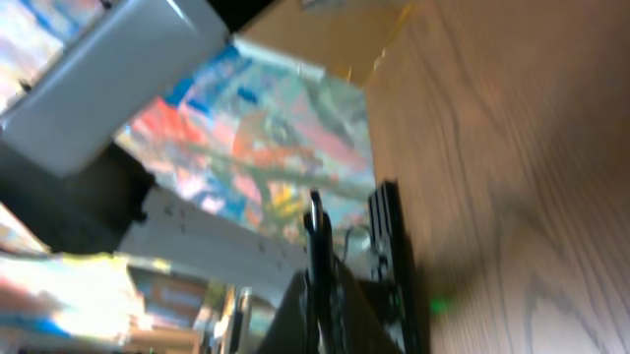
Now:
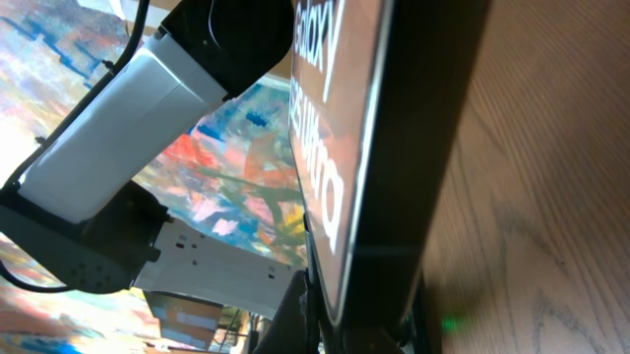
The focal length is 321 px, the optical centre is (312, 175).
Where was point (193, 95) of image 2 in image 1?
moved
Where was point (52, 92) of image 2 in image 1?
[29, 58]
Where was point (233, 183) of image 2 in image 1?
[221, 161]
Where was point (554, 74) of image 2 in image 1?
[562, 54]
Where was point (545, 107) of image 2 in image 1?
[550, 88]
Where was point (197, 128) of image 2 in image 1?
[185, 103]
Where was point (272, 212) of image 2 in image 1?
[260, 192]
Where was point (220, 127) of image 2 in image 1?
[210, 103]
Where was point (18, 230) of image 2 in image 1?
moved
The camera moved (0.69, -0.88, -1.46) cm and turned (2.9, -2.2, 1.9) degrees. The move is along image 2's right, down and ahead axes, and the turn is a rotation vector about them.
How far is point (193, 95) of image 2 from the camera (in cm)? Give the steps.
In image 1: it moved, so can't triangulate
Estimated depth ≈ 19.2 cm
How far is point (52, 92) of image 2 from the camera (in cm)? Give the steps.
In image 1: (29, 58)
Lens distortion: small
Without the rotation = (29, 58) rotated by (-2.9, 2.2, -1.9) degrees = (51, 88)
Parallax in y = 88 - 92 = -4 px, too small to triangulate
Estimated depth ≈ 88.2 cm
